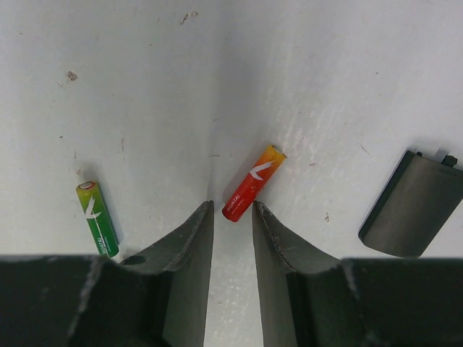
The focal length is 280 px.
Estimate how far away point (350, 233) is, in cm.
15.8
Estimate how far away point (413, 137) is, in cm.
13.6
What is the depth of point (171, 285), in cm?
5.3
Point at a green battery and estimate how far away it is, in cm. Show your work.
Position in the image: (98, 219)
Opposite edges: (88, 223), (109, 215)
Apparent size = √((109 - 88)² + (223 - 215)²) = 22 px
True size ≈ 1.1 cm
Depth = focal length × true size / apparent size = 280 × 1.1 / 22 = 14.0 cm
